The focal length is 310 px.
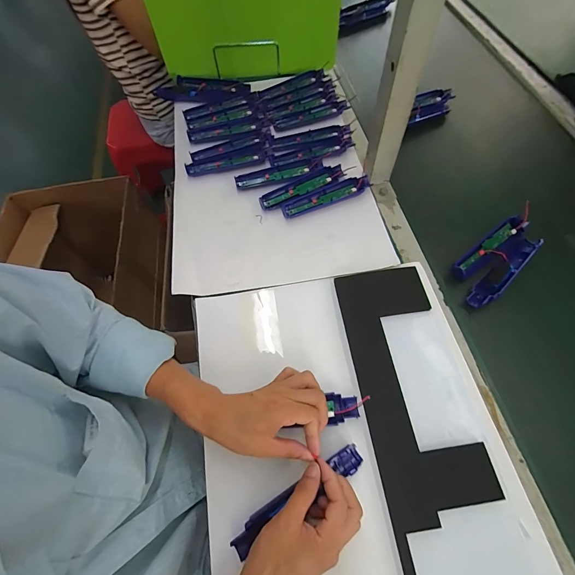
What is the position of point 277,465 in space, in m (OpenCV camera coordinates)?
(-0.013, 0.245, 0.431)

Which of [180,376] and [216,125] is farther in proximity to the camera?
[216,125]

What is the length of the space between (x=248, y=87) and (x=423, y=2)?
0.461 meters

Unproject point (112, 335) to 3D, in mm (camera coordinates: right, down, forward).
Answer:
(-211, 58, 378)

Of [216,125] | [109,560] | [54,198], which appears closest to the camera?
[109,560]

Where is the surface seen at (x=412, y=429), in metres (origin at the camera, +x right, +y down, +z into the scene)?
(0.160, 0.180, 0.399)

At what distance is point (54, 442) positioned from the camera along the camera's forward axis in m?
0.249

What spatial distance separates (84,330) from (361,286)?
37.5 cm

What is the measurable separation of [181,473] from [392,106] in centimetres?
59.2

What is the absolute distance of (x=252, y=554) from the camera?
0.984 feet

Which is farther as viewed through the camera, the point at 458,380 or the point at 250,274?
the point at 250,274

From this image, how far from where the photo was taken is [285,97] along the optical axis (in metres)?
0.723

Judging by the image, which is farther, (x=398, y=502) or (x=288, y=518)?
(x=398, y=502)

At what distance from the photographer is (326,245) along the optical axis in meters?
0.535

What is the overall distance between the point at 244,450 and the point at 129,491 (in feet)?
0.366

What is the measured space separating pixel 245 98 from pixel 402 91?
0.392 meters

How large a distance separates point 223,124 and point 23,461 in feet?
2.174

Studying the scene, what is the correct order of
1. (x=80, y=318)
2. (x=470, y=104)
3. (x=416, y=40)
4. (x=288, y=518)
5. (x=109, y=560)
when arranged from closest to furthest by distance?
1. (x=109, y=560)
2. (x=288, y=518)
3. (x=80, y=318)
4. (x=416, y=40)
5. (x=470, y=104)

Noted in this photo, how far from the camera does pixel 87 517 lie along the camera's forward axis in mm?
246

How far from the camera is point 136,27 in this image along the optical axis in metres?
0.794

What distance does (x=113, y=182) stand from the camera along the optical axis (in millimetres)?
960

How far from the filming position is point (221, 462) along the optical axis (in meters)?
0.433

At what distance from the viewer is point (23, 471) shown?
0.687 feet
